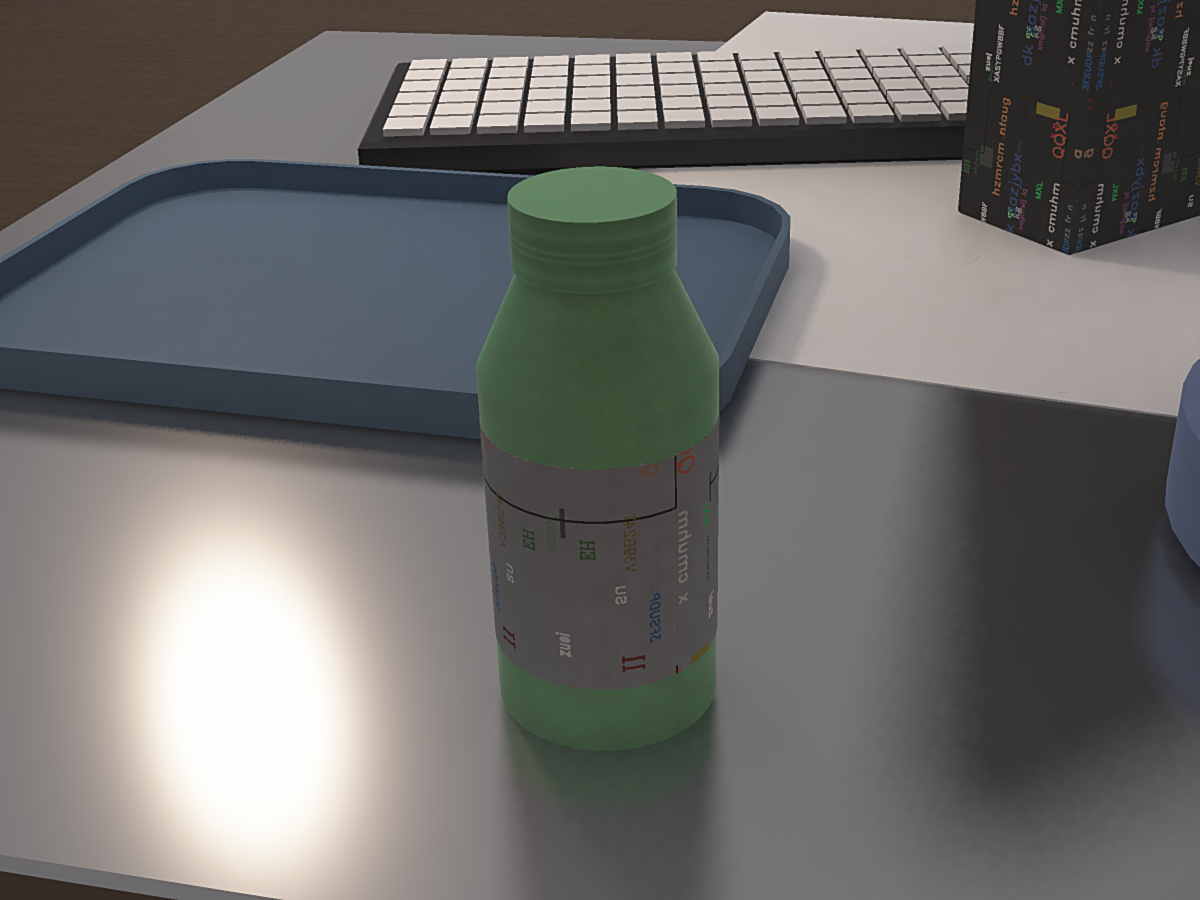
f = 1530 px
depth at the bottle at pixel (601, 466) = 27 cm
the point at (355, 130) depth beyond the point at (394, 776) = 38 cm
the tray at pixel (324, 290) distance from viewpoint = 51 cm
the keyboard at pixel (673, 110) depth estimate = 63 cm
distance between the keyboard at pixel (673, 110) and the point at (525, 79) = 9 cm
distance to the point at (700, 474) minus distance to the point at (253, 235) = -27 cm
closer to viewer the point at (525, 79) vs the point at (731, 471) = the point at (731, 471)
